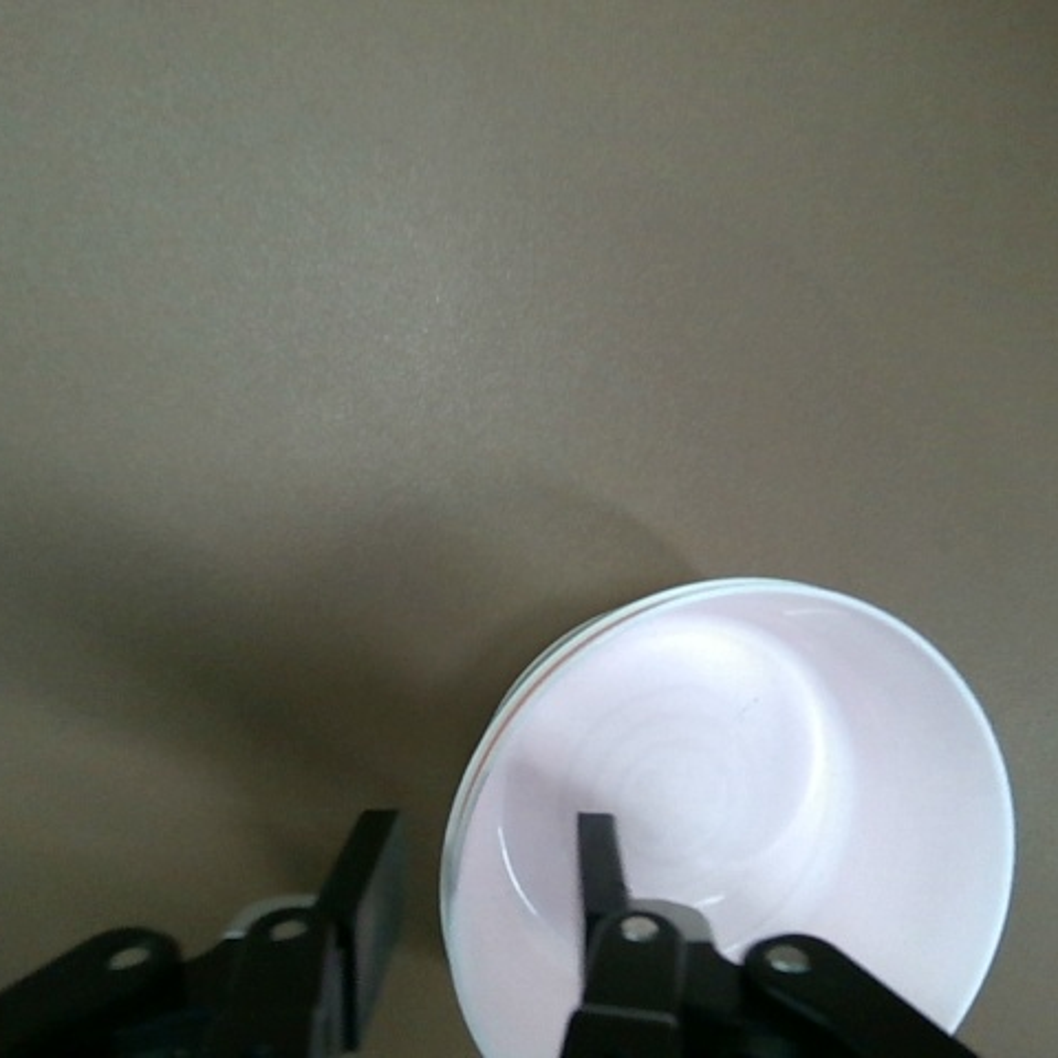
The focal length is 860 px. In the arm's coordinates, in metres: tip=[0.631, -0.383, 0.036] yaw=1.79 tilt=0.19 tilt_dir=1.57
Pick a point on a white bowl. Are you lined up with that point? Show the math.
White bowl: pixel (794, 765)
Spot straight below the gripper: (476, 820)
Gap right in the picture ≈ 0.079 m
Gap up in the picture ≈ 0.000 m
Picture right, in the arm's axes = (cos(yaw), sin(yaw)) = (cos(1.79), sin(1.79)) = (-0.217, 0.976)
Picture up, in the arm's axes = (-sin(yaw), cos(yaw)) = (-0.976, -0.217)
Move = gap right · picture right + gap up · picture up = 0.079 · (-0.217, 0.976) + 0.000 · (-0.976, -0.217) = (-0.017, 0.077) m
New position = tip + move = (0.631, -0.383) + (-0.017, 0.077) = (0.614, -0.306) m
Distance to move = √((-0.017)² + 0.077²) = 0.079 m
Lined up (within 0.02 m)? 0.079 ≥ 0.02, so no
